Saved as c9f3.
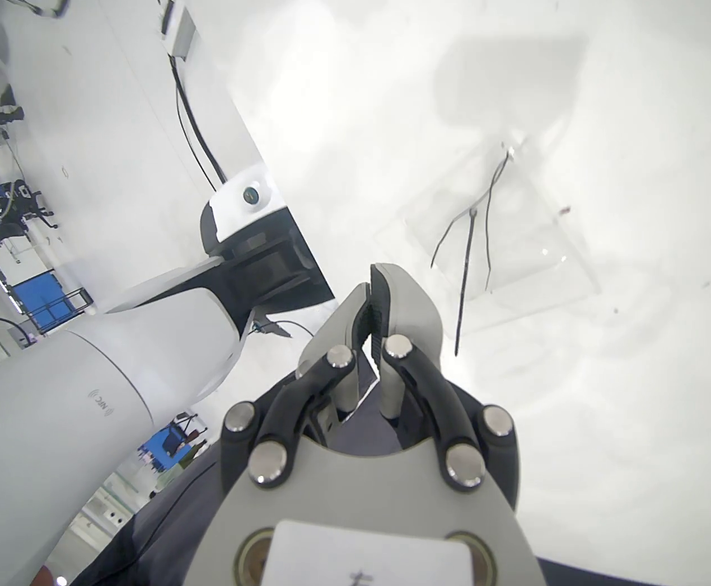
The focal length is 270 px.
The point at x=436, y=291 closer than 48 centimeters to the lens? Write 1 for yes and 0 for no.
1
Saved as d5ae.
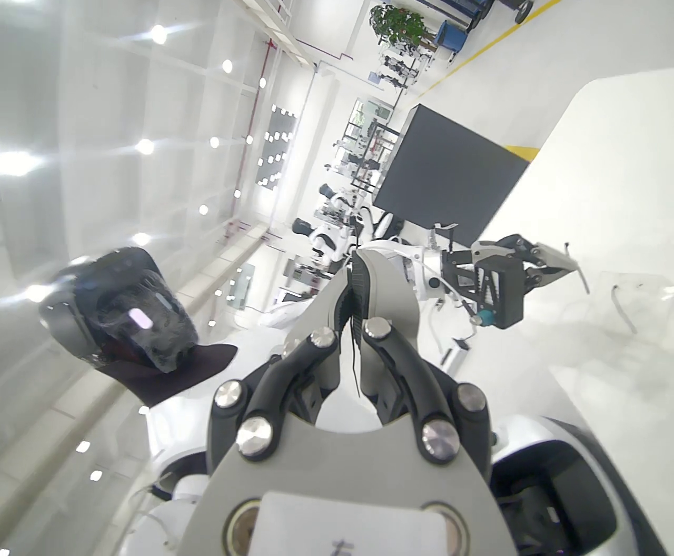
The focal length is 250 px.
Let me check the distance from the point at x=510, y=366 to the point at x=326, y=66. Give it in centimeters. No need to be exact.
706
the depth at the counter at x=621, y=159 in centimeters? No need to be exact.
48
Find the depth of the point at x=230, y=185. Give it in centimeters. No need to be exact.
631
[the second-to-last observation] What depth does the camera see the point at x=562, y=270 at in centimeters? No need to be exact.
16
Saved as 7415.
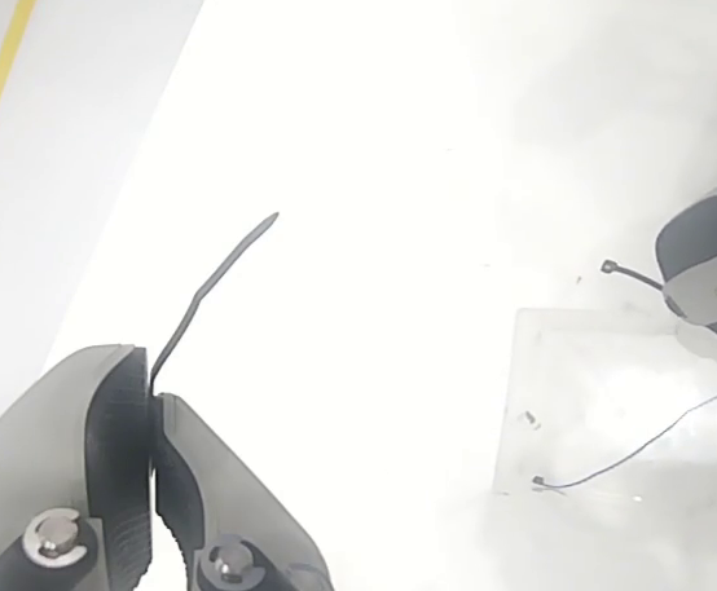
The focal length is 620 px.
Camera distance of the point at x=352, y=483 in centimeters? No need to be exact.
41
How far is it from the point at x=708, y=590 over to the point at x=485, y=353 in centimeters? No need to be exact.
16
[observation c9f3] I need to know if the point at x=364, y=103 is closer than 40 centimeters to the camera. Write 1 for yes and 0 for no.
1
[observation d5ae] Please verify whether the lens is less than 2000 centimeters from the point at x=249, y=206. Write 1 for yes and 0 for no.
1
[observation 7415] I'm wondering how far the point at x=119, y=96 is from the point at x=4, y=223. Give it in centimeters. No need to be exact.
54
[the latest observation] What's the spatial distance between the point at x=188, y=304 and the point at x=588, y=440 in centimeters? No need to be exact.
29
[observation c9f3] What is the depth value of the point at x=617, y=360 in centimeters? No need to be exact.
18
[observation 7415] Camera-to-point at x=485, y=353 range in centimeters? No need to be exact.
40
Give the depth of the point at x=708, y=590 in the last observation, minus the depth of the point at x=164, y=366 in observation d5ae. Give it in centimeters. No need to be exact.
-7
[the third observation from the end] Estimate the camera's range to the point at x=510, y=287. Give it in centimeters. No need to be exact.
19
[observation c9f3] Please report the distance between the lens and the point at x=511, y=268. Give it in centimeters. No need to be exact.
18
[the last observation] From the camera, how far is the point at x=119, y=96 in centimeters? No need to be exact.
158
